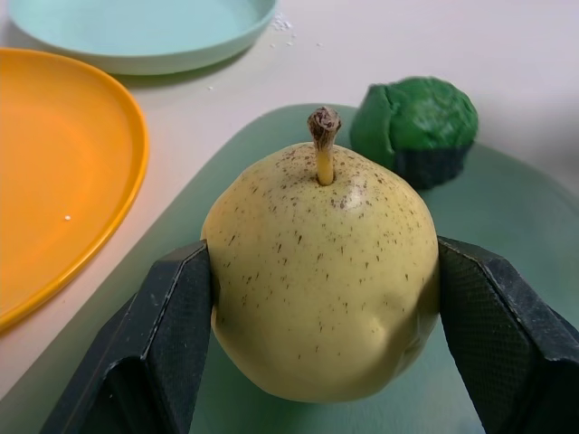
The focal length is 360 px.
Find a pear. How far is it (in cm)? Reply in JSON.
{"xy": [321, 276], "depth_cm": 7.7}
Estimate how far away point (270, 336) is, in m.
0.08
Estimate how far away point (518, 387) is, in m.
0.06
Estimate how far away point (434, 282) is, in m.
0.09
